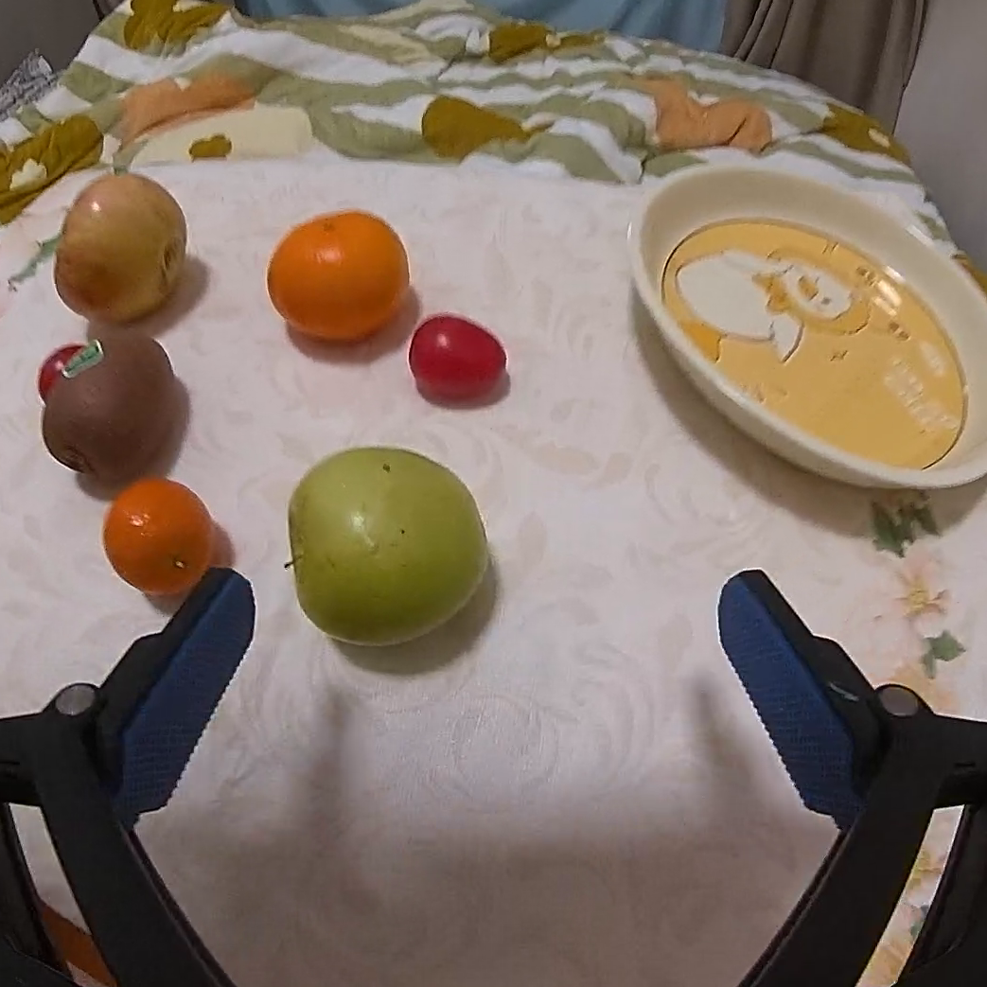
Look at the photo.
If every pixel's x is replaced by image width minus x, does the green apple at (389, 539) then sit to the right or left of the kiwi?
left
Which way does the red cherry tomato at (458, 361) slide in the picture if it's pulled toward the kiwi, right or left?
left
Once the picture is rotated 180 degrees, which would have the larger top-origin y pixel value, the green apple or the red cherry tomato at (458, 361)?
the red cherry tomato
